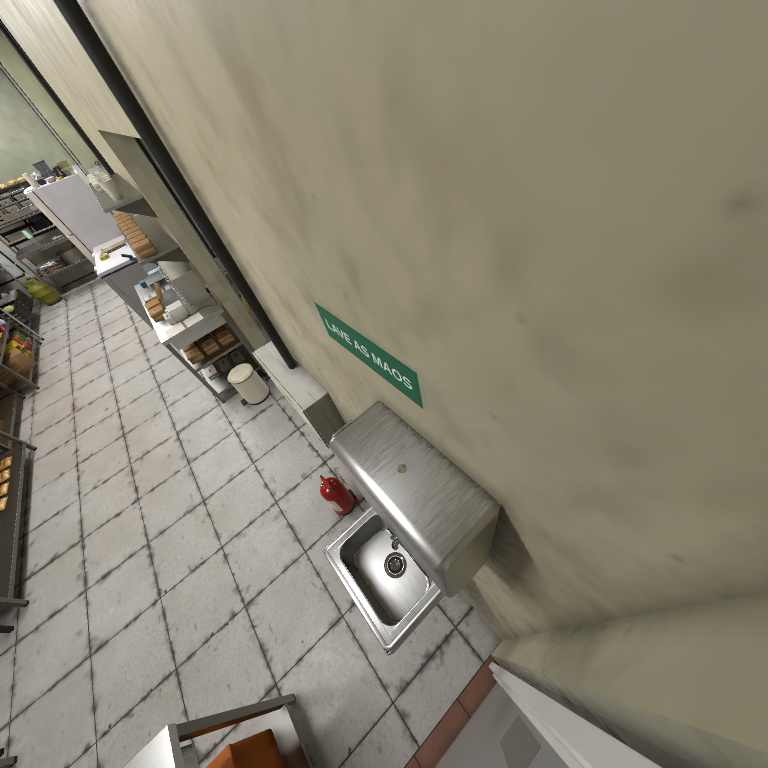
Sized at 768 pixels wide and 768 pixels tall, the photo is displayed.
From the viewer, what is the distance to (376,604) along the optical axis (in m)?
1.120

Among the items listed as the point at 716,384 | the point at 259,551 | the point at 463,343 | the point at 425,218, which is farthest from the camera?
the point at 259,551

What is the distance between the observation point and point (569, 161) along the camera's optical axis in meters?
0.133

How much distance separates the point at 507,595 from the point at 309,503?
1830mm

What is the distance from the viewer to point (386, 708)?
1584 mm

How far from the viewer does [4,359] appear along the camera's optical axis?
4126 mm

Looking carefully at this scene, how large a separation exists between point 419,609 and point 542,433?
1032 millimetres

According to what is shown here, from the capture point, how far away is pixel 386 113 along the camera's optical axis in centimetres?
19.0

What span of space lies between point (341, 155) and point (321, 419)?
0.931 meters

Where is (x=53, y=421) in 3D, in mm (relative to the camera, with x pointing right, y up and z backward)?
(-3886, -441, -3657)

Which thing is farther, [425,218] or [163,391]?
[163,391]

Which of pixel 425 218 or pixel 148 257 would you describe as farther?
pixel 148 257

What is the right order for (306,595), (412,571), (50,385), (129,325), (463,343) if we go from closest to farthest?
(463,343) < (412,571) < (306,595) < (50,385) < (129,325)

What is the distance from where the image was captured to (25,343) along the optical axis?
15.510 ft

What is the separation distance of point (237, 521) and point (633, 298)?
2793 millimetres

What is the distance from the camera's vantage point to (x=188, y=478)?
274.3 cm

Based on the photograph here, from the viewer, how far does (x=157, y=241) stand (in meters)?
2.503

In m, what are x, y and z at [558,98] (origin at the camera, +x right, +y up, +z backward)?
(0.069, 0.113, -0.123)

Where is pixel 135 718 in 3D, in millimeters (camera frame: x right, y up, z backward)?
(-1408, -1895, -1762)

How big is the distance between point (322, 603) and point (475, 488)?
197.4 centimetres

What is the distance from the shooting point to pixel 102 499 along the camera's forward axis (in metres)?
2.788

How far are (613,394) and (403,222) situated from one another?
18.7 cm

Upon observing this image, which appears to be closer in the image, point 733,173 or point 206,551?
point 733,173
